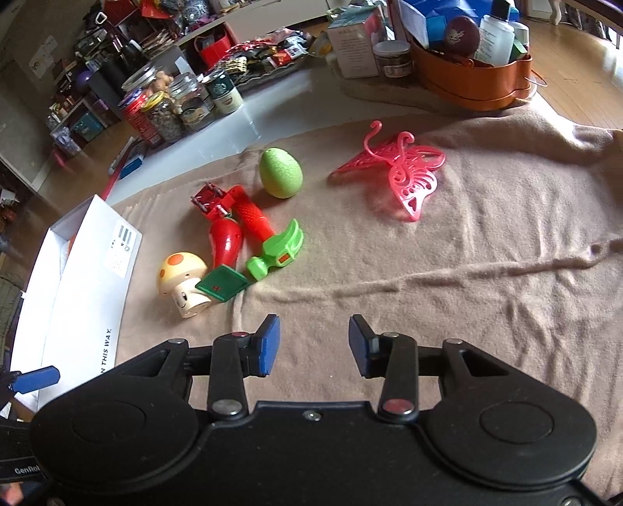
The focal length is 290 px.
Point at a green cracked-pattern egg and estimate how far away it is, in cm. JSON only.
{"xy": [280, 171], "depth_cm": 31.8}
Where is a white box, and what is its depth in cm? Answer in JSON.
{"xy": [74, 299], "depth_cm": 28.2}
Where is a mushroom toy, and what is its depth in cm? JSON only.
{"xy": [182, 269], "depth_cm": 28.6}
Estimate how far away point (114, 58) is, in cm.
177.8
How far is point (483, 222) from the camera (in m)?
0.259
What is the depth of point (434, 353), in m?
0.087
